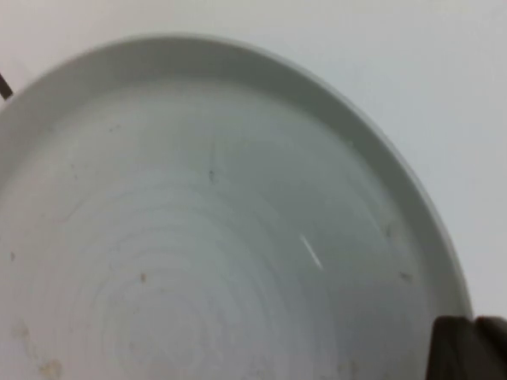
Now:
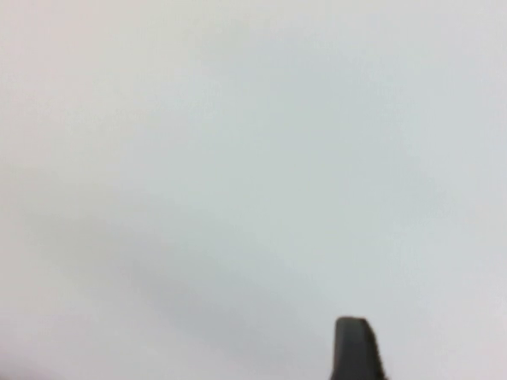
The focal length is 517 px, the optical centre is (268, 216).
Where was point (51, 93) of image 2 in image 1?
[247, 21]
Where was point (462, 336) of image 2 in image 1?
out of view
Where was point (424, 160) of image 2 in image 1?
out of view
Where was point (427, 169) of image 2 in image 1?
out of view
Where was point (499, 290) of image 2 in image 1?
out of view
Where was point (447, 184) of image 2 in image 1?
out of view
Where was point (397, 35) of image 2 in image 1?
out of view
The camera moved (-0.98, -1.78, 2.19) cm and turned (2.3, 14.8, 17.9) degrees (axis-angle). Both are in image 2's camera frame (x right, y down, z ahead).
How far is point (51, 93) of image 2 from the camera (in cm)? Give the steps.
Match in image 1: (247, 21)
Lens distortion: small
With the camera's turn undone = (247, 21) rotated by (-2.3, -14.8, -17.9) degrees = (52, 71)
Parallax in y = 71 - 93 = -22 px
Pixels from centre = 71 - 216 = -145 px
Depth = (focal length * move down - pixels from centre * move ahead) / parallax = (517 * (-1.78) - (-145) * 2.19) / (-22) = (-920.26 - (-317.55)) / (-22) = -602.71 / (-22) = 27.4 cm
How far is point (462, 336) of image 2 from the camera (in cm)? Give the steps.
Match in image 1: out of view, so can't triangulate
Depth ~ 27.9 cm
